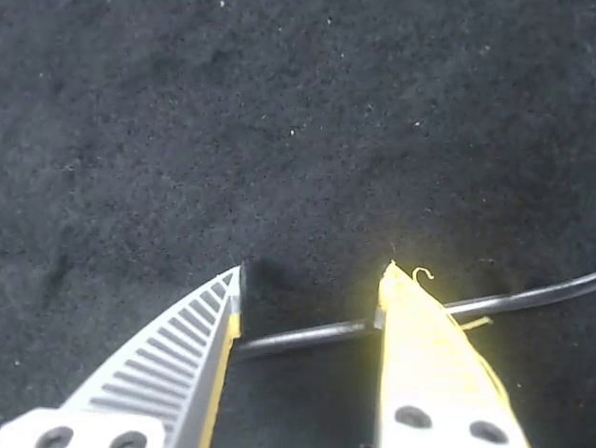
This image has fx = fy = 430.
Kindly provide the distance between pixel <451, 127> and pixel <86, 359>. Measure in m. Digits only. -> 0.124
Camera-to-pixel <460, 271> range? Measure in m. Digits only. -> 0.122
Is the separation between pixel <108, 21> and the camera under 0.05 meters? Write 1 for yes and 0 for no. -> 0
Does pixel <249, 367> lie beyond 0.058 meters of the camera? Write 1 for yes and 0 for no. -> 1
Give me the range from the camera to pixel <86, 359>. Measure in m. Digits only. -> 0.128
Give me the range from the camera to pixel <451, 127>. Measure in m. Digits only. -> 0.118
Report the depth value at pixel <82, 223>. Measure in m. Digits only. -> 0.124
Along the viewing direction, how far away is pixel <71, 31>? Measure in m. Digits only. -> 0.119
